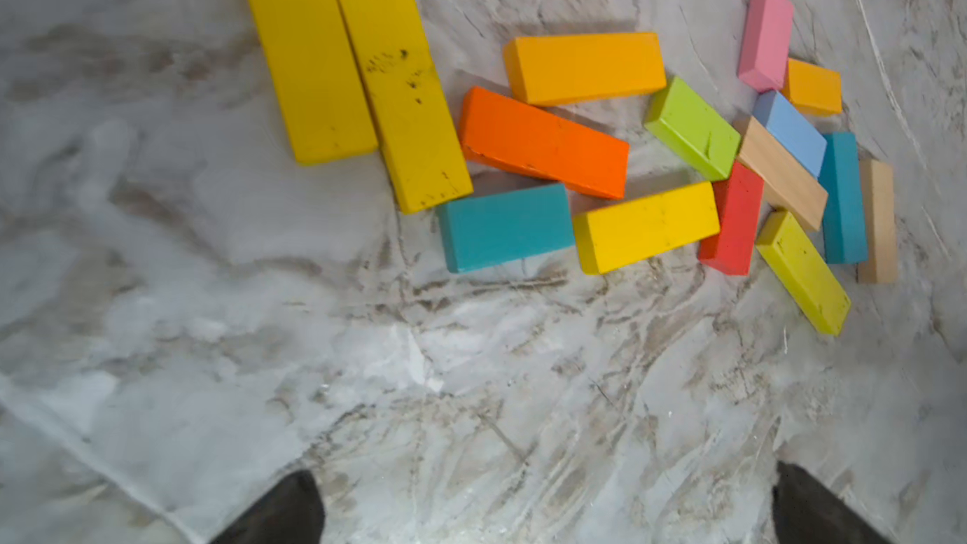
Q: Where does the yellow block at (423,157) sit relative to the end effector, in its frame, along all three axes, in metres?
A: left by 0.051; up by 0.021; forward by 0.130
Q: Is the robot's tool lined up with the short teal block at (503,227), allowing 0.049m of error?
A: Yep.
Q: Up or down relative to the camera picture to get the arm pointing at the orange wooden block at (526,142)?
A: up
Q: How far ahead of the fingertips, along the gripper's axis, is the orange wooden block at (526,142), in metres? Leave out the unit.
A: 0.155
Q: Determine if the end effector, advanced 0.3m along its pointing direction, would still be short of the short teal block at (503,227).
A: Nope.
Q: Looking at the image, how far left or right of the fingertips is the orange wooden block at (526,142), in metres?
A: left by 0.008
